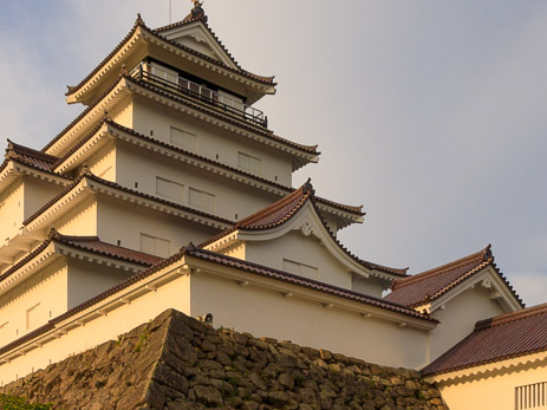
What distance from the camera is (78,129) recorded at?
32.8 metres

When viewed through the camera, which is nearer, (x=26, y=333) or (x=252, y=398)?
(x=252, y=398)

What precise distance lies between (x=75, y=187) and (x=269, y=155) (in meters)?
8.17

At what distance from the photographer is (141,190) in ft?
97.4

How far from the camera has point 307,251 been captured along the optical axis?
82.3 ft

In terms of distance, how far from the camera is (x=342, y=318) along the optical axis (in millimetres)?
21827

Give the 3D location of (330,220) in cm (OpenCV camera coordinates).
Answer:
(193, 53, 3236)

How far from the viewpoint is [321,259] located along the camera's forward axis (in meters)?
25.3

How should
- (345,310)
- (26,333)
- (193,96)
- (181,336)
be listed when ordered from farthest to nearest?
(193,96)
(26,333)
(345,310)
(181,336)

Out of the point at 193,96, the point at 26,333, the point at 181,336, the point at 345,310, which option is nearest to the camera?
the point at 181,336

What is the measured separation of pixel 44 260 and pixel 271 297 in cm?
755

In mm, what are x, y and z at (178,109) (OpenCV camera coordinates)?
(-3049, -3089, 31358)

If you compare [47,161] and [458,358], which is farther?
[47,161]

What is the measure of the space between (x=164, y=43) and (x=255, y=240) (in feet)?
35.9

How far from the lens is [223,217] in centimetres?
3044

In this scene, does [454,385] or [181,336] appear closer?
[181,336]

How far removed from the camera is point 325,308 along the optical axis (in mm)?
21595

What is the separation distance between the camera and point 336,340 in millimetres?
21530

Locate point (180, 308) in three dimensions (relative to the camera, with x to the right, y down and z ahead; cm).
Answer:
(-191, 213, 1959)

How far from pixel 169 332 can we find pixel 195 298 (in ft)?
4.62

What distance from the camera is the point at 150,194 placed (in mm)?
29616

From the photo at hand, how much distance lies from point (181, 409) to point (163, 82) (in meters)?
17.0

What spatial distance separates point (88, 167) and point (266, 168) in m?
6.10
